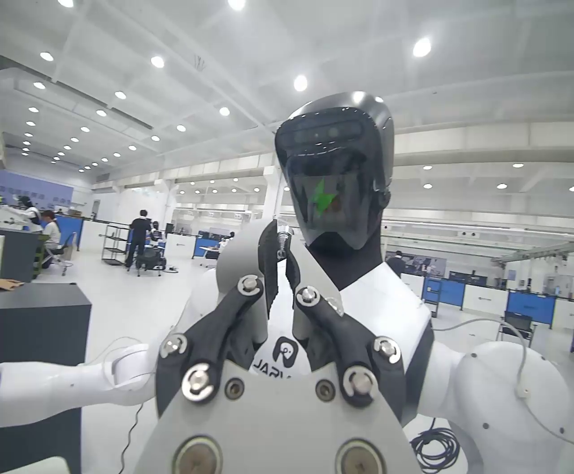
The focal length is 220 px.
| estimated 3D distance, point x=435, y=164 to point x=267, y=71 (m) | 4.444 |
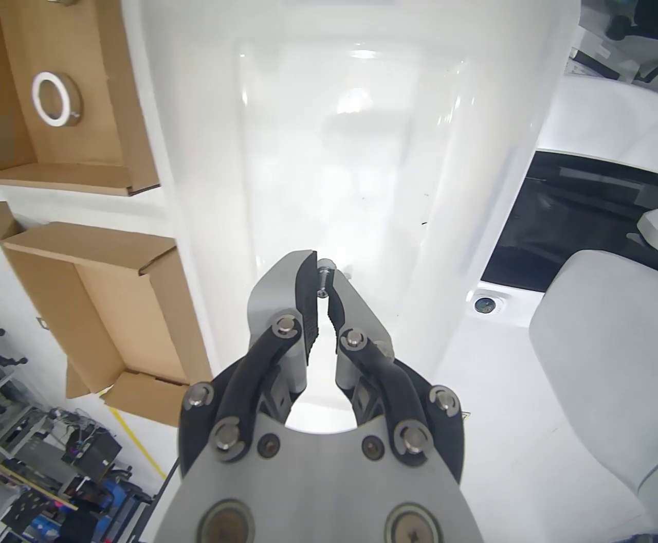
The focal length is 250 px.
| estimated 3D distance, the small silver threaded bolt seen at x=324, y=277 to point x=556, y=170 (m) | 0.678 |
